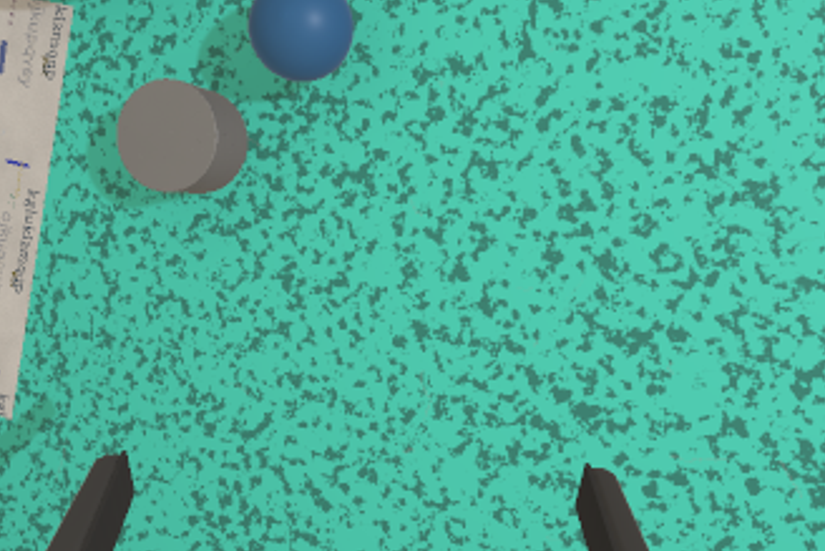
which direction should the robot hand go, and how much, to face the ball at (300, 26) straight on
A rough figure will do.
1 inch to the left, 1 inch up

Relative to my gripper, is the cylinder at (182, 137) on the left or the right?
left

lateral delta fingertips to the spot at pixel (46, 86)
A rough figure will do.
6 inches to the left

